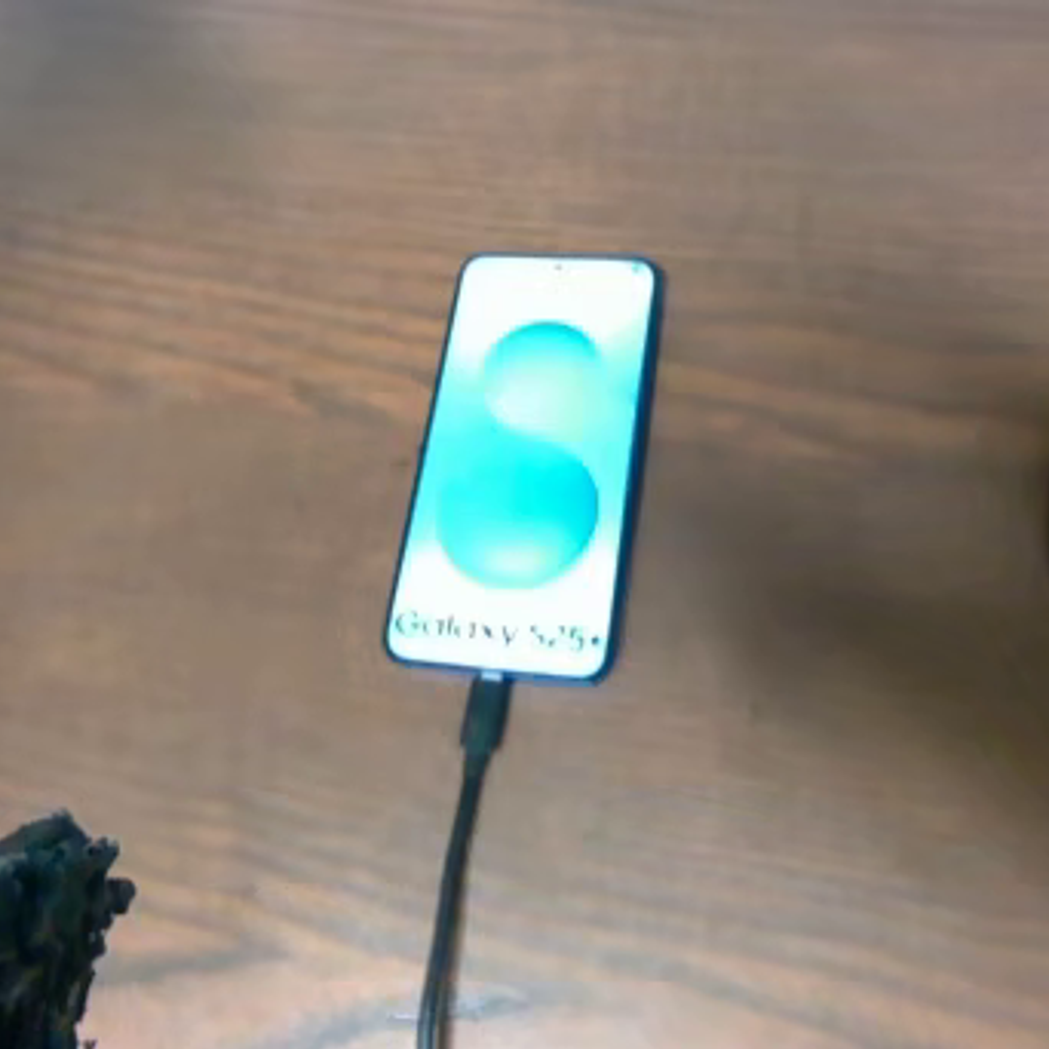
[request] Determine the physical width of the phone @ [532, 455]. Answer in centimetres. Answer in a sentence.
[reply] The true width of the phone @ [532, 455] is 7.5 cm.
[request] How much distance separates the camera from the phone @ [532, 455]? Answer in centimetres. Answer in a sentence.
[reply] The z-distance from the camera to the phone @ [532, 455] is 33.7 cm.
